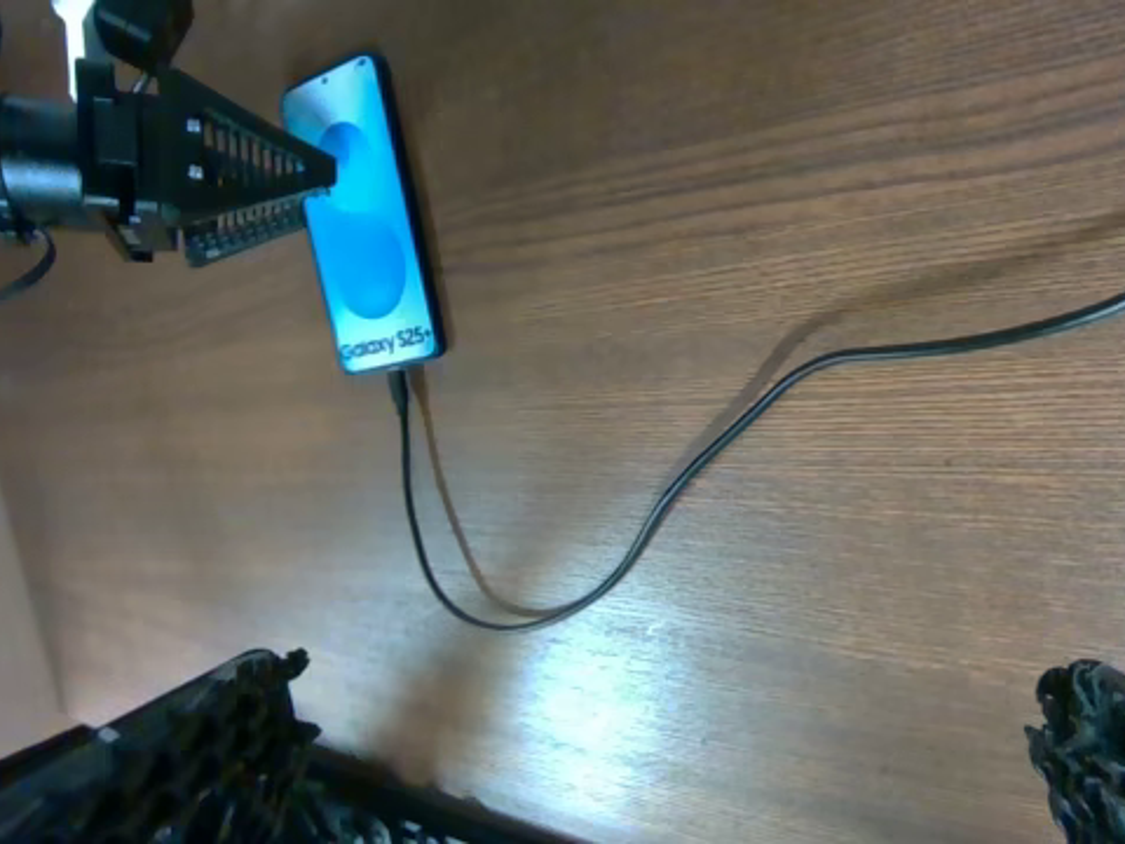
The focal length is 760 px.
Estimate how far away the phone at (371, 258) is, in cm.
40.1
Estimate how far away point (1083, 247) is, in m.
0.239
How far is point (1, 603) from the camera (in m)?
0.834
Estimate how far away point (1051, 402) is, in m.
0.252
